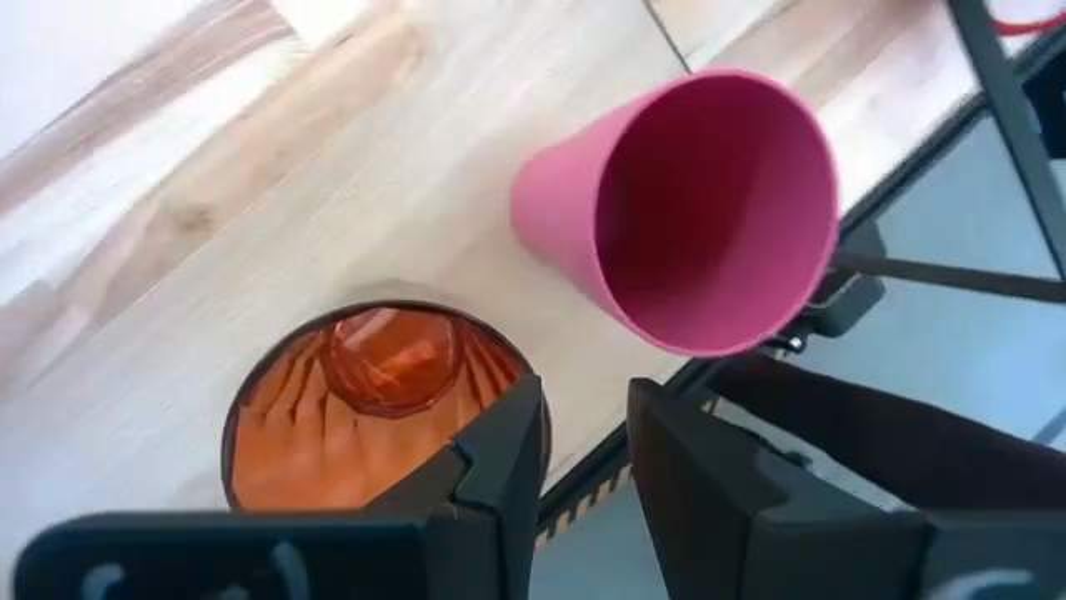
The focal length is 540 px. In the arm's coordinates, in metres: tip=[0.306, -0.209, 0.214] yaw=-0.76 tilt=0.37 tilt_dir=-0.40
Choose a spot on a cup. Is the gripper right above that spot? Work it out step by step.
Cup: pixel (675, 202)
Spot straight below the gripper: (441, 274)
Gap right in the image ≈ 0.084 m
Gap up in the image ≈ 0.035 m
Image right, in the arm's axes = (cos(yaw), sin(yaw)) = (cos(-0.76), sin(-0.76)) = (0.725, -0.689)
Image up, in the arm's axes = (-sin(yaw), cos(yaw)) = (0.689, 0.725)
Move = gap right * image right + gap up * image up = 0.084 * (0.725, -0.689) + 0.035 * (0.689, 0.725) = (0.085, -0.033) m
Target = tip + move = (0.306, -0.209) + (0.085, -0.033) = (0.391, -0.242) m
Length of the move = sqrt(0.085^2 + (-0.033)^2) = 0.091 m
Lined up (within 0.02 m)? 0.091 >= 0.02, so no
